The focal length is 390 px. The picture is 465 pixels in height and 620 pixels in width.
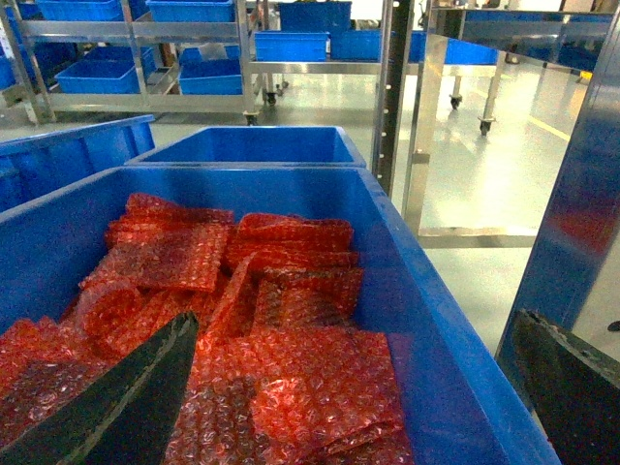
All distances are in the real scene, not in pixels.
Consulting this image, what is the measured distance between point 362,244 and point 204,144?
0.631 metres

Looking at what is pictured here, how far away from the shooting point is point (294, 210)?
1.782ft

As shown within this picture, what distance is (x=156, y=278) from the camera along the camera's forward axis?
0.379 metres

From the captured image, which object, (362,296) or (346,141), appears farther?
(346,141)

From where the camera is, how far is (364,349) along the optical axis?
27.5 cm

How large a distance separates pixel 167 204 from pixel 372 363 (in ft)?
1.134

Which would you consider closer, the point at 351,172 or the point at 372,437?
the point at 372,437

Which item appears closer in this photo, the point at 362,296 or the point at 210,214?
the point at 362,296

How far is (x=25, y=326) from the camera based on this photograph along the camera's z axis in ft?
0.975

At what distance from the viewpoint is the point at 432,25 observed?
0.685 meters

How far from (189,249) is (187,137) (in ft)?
1.539

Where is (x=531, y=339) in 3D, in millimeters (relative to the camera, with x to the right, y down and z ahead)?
(51, 24, 93)

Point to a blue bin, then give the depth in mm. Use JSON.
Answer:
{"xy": [426, 321], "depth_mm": 205}

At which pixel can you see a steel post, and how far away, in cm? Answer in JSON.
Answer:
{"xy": [392, 87], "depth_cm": 76.0}

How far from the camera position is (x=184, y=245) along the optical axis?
1.401ft

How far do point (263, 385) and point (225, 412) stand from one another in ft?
0.087

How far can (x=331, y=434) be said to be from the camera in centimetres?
21.1

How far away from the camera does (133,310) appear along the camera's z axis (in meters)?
0.332

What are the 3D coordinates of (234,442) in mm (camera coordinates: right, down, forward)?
(-44, 109, 211)
